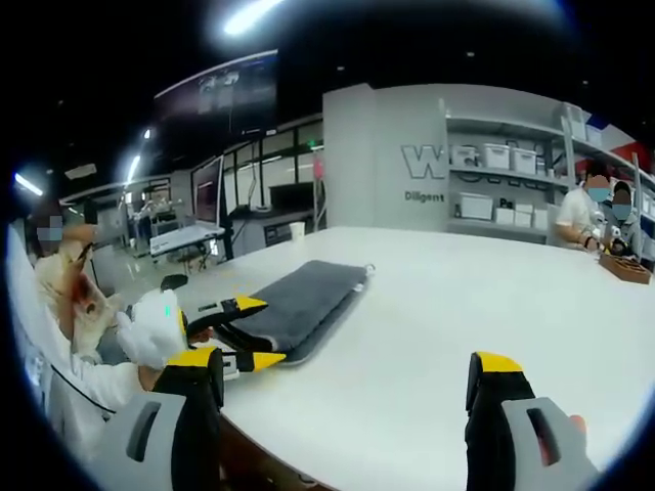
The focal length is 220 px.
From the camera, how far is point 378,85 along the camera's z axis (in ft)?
7.695

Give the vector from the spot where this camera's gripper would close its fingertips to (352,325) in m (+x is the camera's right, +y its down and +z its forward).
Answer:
(0.012, 0.066, 0.228)

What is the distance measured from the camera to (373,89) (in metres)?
2.398

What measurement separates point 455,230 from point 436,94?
187.5 cm

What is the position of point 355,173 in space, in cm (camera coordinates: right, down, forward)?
(22.9, -112.2, 282.2)

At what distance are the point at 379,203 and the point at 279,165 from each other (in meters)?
2.271

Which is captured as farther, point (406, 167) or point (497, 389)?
point (406, 167)

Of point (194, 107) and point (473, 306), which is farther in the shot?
point (194, 107)

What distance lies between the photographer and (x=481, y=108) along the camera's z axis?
185.2 centimetres

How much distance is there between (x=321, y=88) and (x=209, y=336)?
3.519 meters

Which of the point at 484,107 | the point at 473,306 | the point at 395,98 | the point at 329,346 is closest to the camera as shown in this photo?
the point at 329,346

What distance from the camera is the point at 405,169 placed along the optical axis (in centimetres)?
260.4

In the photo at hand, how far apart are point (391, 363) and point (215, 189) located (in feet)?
2.257

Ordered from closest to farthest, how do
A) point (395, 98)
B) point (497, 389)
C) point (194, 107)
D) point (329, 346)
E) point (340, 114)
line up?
point (497, 389) < point (329, 346) < point (194, 107) < point (395, 98) < point (340, 114)

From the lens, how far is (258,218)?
2.344 metres

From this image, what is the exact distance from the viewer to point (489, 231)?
7.112ft

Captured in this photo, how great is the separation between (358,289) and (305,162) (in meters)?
3.680

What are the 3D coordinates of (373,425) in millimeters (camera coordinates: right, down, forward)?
(35, 175, 170)

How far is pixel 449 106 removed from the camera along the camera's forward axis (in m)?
2.058

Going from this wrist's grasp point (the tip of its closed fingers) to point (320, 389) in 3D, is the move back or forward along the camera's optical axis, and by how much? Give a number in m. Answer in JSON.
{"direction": "forward", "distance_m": 0.096}

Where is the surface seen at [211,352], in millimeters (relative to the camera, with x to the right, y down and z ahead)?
(-66, 50, 89)

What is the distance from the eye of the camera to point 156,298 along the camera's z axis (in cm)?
15.3

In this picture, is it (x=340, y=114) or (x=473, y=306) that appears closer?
(x=473, y=306)

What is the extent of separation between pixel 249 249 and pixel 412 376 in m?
2.515

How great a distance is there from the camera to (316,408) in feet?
0.636

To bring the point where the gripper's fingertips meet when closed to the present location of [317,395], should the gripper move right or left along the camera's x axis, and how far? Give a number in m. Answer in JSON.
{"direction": "left", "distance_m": 0.036}

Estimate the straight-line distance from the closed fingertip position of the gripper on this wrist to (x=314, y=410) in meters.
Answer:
0.137
